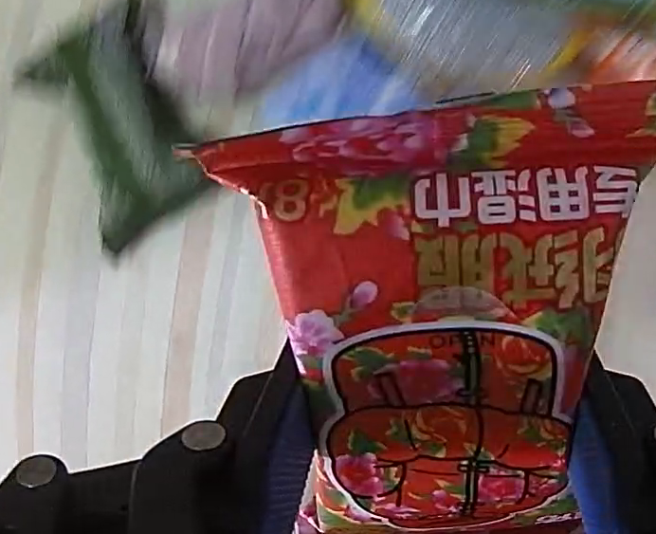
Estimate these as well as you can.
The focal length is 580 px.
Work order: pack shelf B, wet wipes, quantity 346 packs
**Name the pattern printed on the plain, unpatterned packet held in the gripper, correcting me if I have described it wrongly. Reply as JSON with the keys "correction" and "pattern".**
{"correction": "The held packet is not plain; it is covered in a printed pattern.", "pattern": "flowers and leaves"}

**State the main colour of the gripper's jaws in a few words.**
Black, with some blue

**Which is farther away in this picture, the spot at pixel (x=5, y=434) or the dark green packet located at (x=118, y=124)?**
The spot at pixel (x=5, y=434)

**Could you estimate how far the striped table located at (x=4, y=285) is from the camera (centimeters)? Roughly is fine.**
30 cm

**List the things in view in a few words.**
Flowered packet, gripper jaws, green packet, other blurry coloured items, striped surface

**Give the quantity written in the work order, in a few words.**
346 packs

